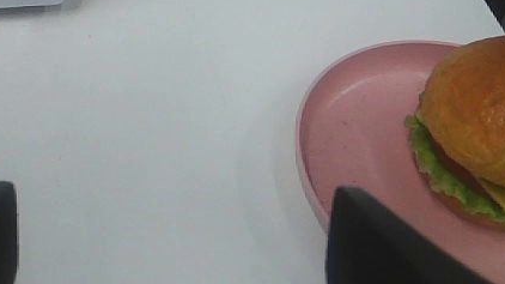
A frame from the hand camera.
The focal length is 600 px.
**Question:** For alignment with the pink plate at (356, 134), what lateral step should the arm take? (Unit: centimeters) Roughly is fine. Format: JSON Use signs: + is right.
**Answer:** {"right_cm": 13}

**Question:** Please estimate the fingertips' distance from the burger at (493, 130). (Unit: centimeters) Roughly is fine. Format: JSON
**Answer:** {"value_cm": 28}

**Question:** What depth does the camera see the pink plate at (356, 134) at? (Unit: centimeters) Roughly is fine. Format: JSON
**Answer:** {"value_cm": 42}

